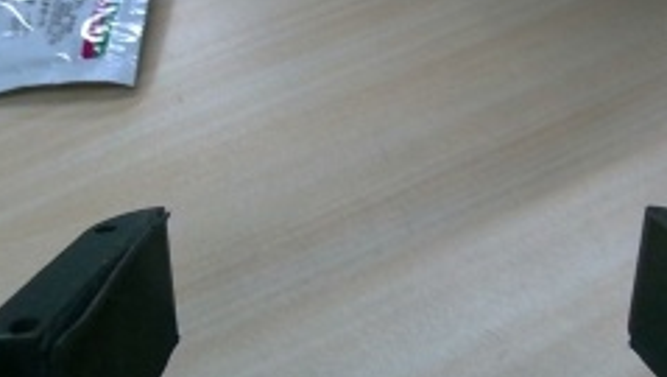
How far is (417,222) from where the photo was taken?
0.148m

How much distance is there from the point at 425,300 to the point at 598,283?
3.9 cm

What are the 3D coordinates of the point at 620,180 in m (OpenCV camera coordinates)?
(0.072, -0.002, 0.150)

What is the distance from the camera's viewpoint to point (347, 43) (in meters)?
0.189

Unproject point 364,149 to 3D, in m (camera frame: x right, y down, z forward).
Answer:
(0.008, -0.010, 0.163)

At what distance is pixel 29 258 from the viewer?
15.2 cm

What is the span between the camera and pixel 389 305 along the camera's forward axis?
135mm

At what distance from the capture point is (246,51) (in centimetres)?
19.1

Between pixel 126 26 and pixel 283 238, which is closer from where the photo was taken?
pixel 283 238

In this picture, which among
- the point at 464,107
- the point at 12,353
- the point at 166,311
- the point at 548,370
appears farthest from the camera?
the point at 464,107

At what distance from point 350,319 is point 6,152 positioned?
11.1 centimetres

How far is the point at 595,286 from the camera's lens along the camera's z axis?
0.438 feet

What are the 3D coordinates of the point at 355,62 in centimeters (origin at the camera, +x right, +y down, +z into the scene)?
(0.7, -3.8, 18.3)

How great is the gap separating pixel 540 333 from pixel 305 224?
0.060 metres

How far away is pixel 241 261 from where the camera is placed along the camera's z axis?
146 millimetres

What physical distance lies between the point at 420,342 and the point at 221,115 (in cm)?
8.7

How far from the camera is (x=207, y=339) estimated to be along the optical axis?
13.5cm

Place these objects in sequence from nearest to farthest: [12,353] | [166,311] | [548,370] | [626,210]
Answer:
[12,353]
[166,311]
[548,370]
[626,210]

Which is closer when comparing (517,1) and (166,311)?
(166,311)

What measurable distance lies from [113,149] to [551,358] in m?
0.126

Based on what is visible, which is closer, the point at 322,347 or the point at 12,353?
the point at 12,353

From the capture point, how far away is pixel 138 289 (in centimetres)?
8.6
